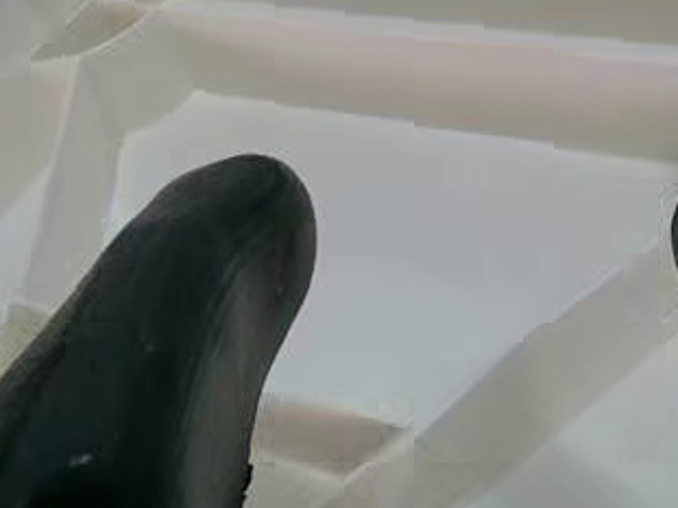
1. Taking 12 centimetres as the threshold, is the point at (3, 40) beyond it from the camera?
yes
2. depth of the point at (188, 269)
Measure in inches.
~3.0 inches
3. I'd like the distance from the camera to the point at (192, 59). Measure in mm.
~302 millimetres
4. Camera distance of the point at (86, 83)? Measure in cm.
~28.5 centimetres
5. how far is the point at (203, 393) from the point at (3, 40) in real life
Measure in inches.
~10.2 inches
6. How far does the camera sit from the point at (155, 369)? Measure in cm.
~6.8 centimetres
